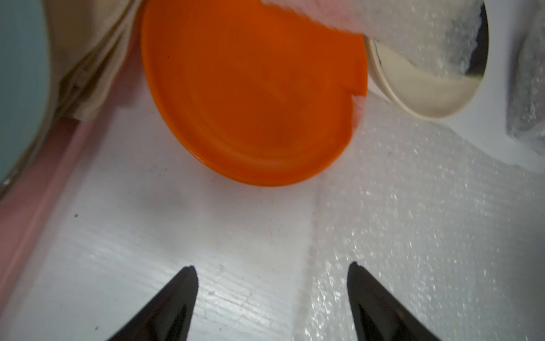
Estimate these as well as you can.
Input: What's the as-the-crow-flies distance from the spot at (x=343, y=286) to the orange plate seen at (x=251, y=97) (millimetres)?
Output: Just about 168 mm.
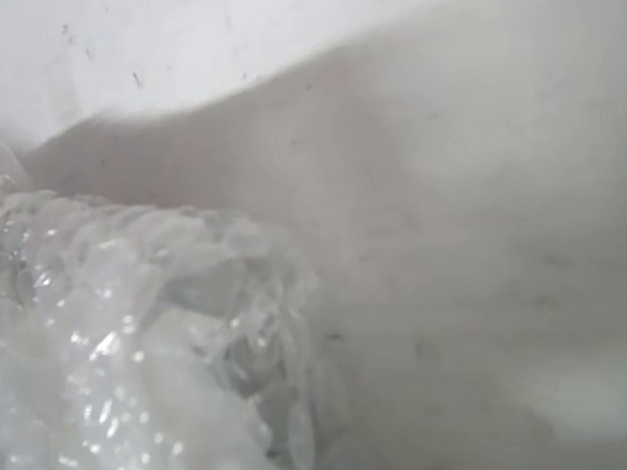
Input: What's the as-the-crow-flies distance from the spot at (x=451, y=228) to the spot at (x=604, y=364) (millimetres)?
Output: Just about 23 mm.
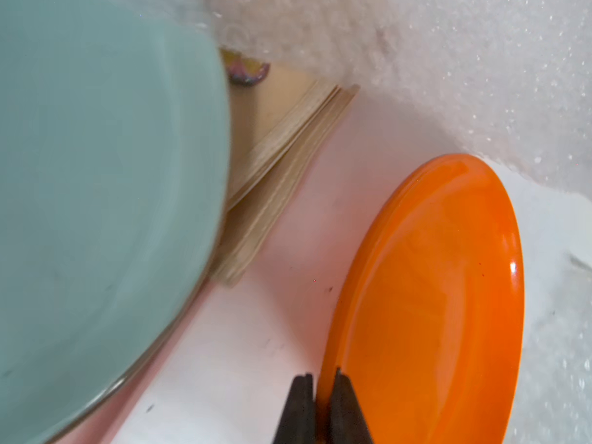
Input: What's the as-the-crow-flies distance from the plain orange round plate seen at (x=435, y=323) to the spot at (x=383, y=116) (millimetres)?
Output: Just about 95 mm.
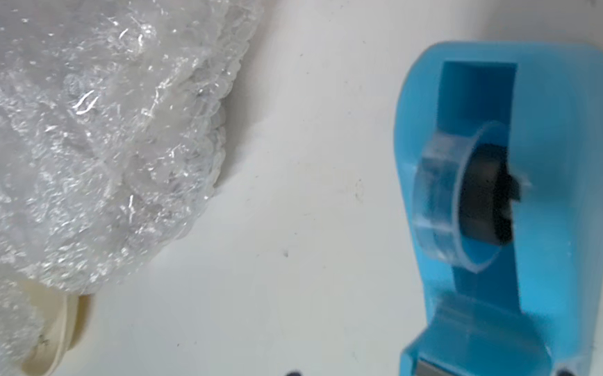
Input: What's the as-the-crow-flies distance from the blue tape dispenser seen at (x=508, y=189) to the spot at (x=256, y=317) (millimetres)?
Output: Just about 175 mm.
